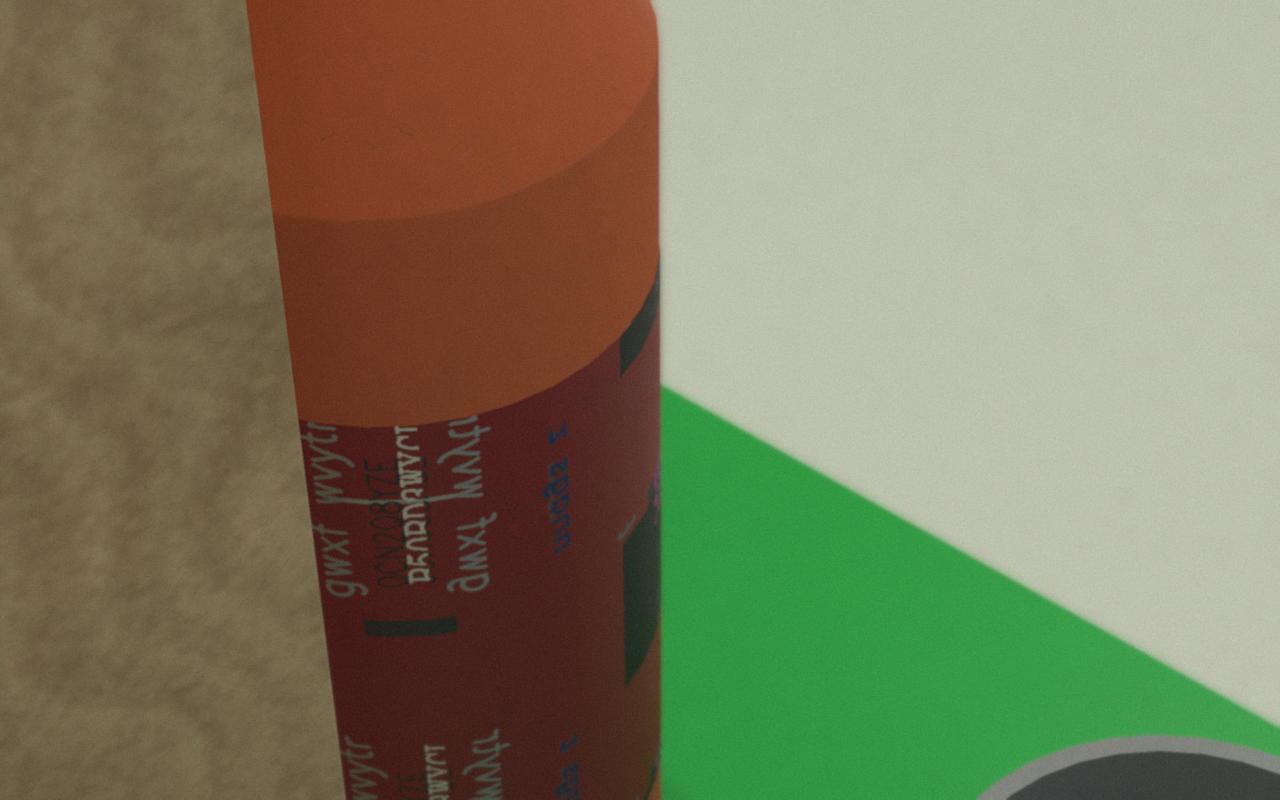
Query: Need to know the nearer one: the point at (375, 340) or the point at (77, 7).
Result: The point at (77, 7).
Query: What distance separates the point at (181, 195) from the camera (metres)?
Result: 0.273 m.
Query: camera to the point at (867, 138) longer than camera to the point at (437, 471)? Yes or no?
Result: Yes.
Query: the depth at the point at (1278, 783) (metres)?
Result: 0.396 m.
Query: How far back from the lens is the point at (285, 232) (metres)?
Result: 0.347 m.
